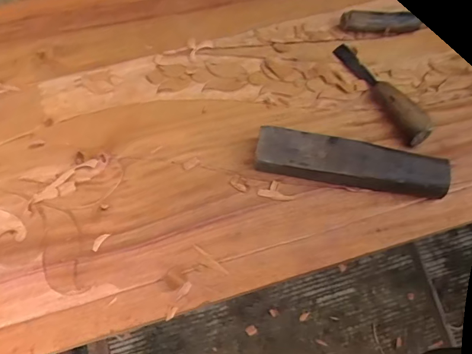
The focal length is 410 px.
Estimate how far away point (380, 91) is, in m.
0.600
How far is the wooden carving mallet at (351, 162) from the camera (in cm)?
56.8
